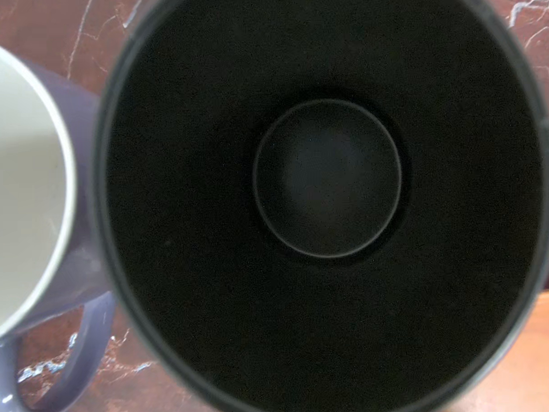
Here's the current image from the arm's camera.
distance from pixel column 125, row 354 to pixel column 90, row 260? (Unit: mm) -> 103
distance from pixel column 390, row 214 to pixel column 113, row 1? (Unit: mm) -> 190
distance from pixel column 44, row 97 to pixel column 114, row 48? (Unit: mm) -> 110
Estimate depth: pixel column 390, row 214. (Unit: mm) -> 130
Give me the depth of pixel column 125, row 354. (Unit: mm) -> 186
